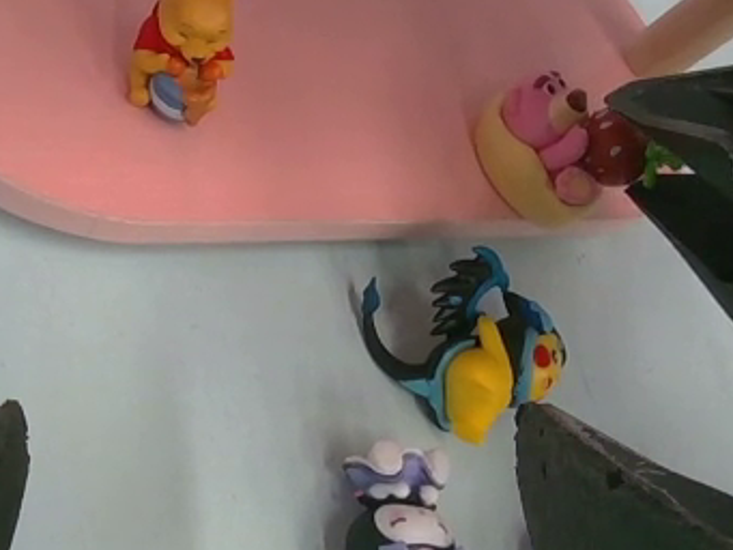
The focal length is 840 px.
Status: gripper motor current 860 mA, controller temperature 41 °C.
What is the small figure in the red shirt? A Winnie the Pooh figurine
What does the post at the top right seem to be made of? It seems to be made of light-coloured wood.
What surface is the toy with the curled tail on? A plain, pale grey-white surface
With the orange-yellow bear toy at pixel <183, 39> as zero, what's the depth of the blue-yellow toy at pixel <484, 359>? about 5.6cm
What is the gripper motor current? The gripper motor current is 860 mA.
